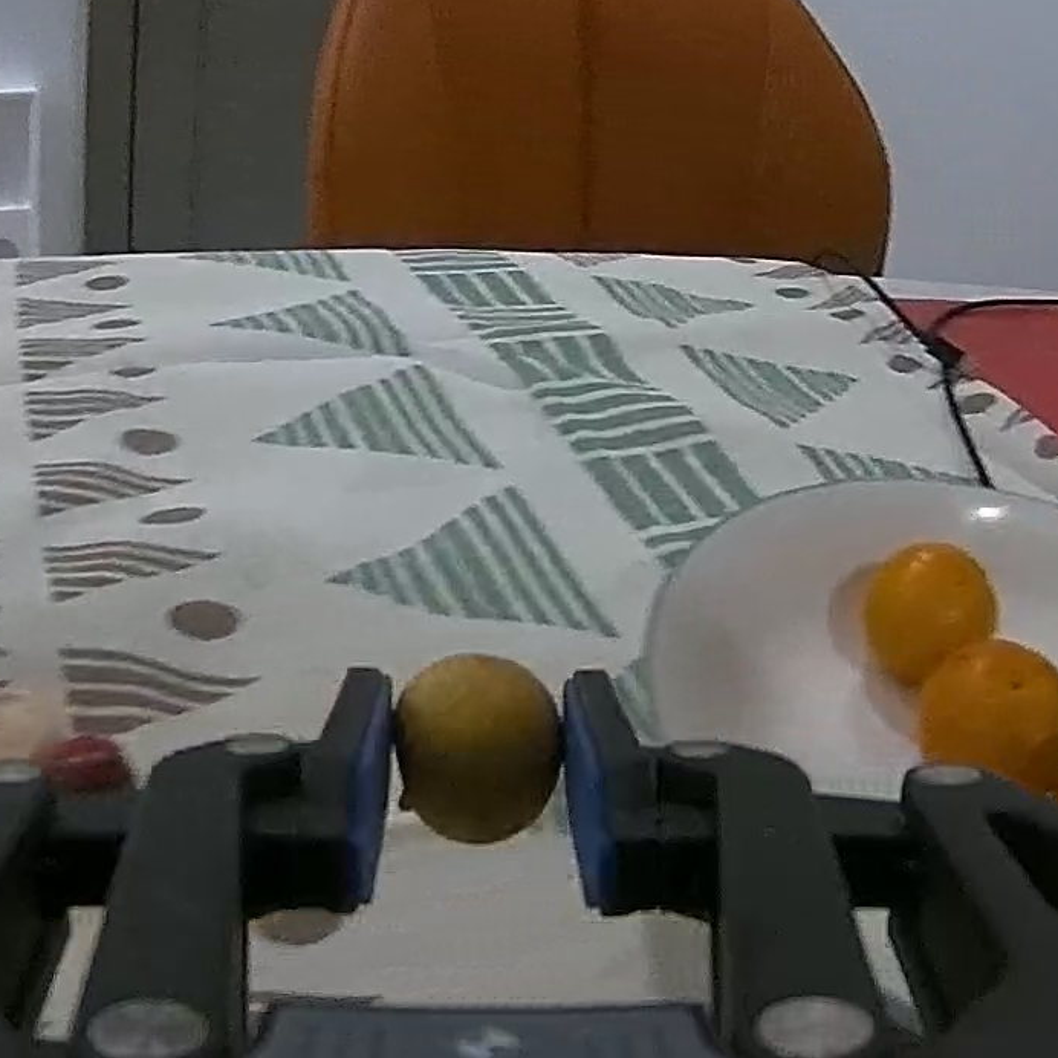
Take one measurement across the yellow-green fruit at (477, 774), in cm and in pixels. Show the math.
Physical size: about 2.3 cm
Edge pixels: (477, 655), (477, 844)
Size in pixels = 844 - 655 = 189 px
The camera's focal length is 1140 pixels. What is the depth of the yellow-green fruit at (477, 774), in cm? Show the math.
Distance = focal length * physical size / size in pixels = 1140 * 2.3 / 189 = 13.9 cm
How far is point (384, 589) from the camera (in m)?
0.311
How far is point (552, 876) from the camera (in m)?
0.230
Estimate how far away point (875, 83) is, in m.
1.295
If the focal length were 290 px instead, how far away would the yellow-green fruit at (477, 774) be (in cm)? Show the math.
Distance = focal length * physical size / size in pixels = 290 * 2.3 / 189 = 3.5 cm
